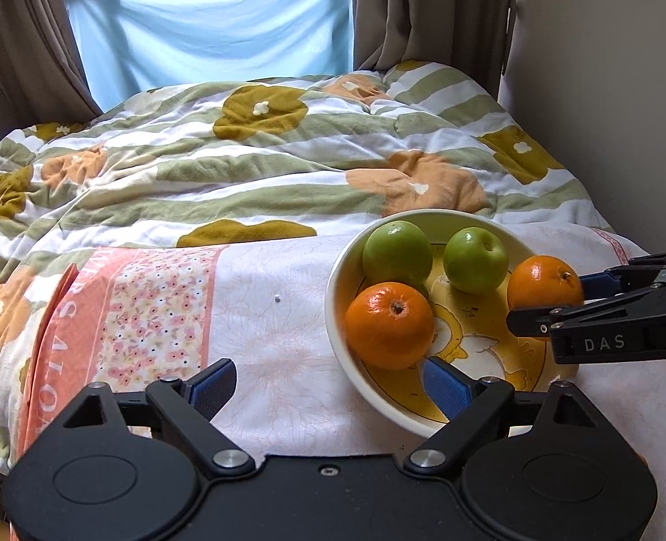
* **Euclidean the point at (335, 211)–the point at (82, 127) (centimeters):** 120.6
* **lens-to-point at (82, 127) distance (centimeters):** 99.0
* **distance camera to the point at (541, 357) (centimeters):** 22.0
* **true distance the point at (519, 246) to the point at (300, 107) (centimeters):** 68.0
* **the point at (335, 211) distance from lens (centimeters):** 59.5
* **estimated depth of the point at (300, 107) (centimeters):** 76.8
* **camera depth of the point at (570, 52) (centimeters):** 69.2
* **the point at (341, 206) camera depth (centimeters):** 59.6
